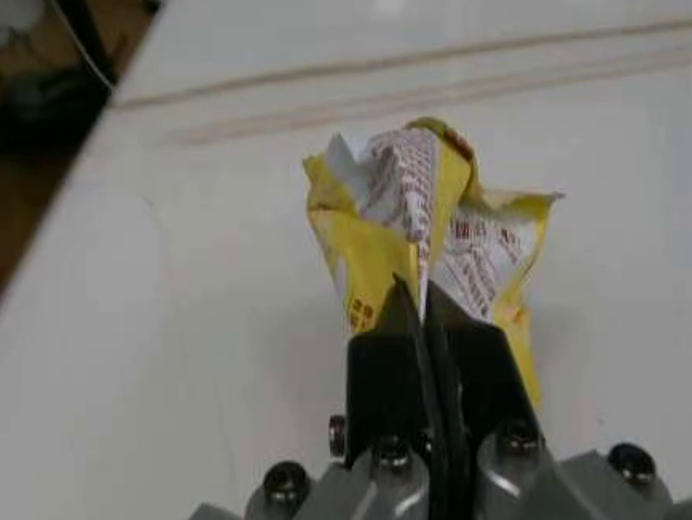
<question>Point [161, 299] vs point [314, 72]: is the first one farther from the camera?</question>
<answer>No</answer>
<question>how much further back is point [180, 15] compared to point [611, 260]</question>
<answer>173 millimetres</answer>
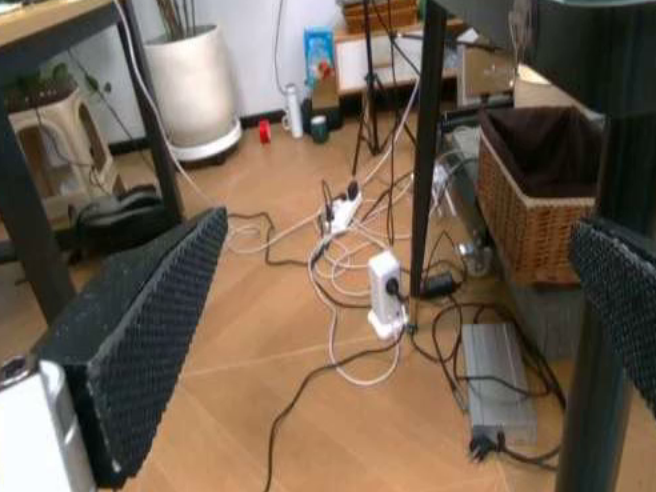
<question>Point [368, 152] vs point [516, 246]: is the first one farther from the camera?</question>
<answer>Yes</answer>
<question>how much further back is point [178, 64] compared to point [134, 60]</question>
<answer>758 millimetres</answer>
